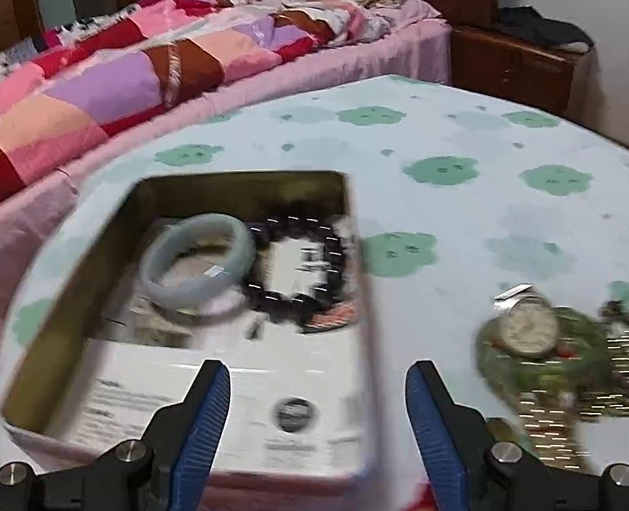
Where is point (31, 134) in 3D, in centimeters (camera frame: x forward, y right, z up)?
(67.7, -56.8, 24.6)

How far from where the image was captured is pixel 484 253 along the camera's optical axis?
0.261 meters

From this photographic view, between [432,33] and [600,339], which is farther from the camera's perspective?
[432,33]

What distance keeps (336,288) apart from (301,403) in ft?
0.231

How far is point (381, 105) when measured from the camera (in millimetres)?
432

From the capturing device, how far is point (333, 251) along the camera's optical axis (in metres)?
0.248

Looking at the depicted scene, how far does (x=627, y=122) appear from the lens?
1400 millimetres

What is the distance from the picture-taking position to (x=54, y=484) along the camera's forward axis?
0.066m

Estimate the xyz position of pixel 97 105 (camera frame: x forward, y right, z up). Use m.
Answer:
(0.760, -0.457, 0.319)

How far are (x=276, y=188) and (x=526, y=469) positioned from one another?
0.766 ft

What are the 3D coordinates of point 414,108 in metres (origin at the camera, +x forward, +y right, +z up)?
(0.423, 0.107, 0.158)

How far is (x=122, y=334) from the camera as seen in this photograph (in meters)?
0.216

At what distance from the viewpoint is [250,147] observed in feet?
1.250

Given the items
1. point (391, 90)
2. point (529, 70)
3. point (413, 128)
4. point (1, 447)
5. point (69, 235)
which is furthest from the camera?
point (529, 70)

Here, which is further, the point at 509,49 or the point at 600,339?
the point at 509,49

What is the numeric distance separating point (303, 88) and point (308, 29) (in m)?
0.289

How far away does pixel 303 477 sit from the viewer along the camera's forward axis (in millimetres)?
117

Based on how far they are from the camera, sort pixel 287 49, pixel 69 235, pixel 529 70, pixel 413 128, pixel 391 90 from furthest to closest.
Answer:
pixel 529 70 > pixel 287 49 > pixel 391 90 > pixel 413 128 > pixel 69 235

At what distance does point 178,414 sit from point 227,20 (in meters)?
1.313

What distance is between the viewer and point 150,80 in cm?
83.4

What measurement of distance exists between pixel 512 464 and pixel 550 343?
13.7 centimetres

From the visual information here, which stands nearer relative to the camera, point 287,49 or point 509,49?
point 287,49

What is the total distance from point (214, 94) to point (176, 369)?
878 millimetres
